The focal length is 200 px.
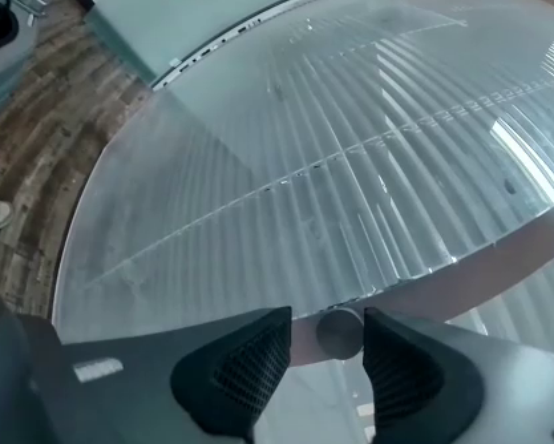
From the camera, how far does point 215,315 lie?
221 mm

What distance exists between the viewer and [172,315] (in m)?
0.259

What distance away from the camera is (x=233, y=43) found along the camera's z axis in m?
0.801

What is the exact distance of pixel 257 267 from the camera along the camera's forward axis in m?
0.221

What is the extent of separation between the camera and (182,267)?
0.288 meters

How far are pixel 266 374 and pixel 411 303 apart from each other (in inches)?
4.01

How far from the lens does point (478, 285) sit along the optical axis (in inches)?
3.50

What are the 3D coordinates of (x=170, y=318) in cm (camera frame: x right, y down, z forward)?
(-14.9, 12.9, 25.8)

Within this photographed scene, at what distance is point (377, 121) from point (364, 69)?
0.163 metres

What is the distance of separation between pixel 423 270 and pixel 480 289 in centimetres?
4.7

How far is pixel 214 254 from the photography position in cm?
26.5

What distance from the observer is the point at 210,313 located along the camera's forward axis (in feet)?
0.743

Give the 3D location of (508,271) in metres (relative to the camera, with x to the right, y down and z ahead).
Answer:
(0.154, 0.038, 0.078)

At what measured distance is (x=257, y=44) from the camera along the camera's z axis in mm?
625

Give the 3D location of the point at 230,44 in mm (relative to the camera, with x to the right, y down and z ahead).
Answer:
(-280, -860, 808)

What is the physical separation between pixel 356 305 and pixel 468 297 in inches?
3.12

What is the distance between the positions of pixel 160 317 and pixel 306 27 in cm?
88.1
